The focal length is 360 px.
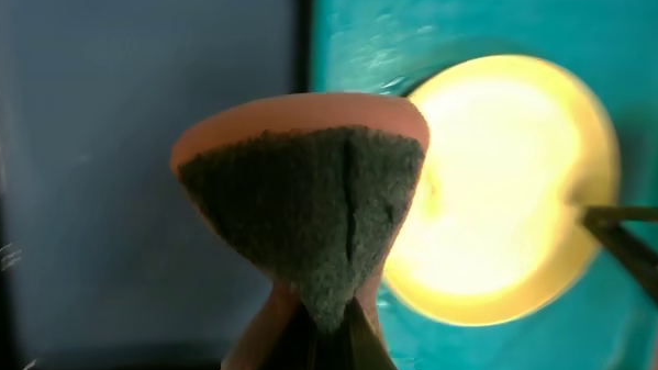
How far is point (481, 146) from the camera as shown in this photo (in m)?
0.25

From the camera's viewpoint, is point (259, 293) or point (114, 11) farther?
point (259, 293)

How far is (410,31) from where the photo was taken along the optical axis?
0.23m

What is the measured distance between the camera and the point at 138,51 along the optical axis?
0.21m

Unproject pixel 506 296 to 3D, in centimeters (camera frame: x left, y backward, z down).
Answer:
(-14.0, -27.9, 8.8)

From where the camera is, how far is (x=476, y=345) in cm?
28.4

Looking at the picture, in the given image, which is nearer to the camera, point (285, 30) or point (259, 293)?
point (285, 30)

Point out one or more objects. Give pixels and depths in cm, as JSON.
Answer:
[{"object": "sponge", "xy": [303, 198], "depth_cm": 7.6}]

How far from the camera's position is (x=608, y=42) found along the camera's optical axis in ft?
0.85

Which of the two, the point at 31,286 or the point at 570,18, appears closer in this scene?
the point at 31,286

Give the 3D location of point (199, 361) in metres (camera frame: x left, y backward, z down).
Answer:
(0.090, -0.244, 0.122)

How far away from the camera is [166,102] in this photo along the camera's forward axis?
214 millimetres

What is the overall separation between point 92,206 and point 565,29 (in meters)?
0.34

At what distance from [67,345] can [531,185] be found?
0.34 metres

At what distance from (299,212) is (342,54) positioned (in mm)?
177

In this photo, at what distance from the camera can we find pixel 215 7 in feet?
0.69

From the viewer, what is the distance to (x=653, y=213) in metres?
0.22

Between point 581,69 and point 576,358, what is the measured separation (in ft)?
0.79
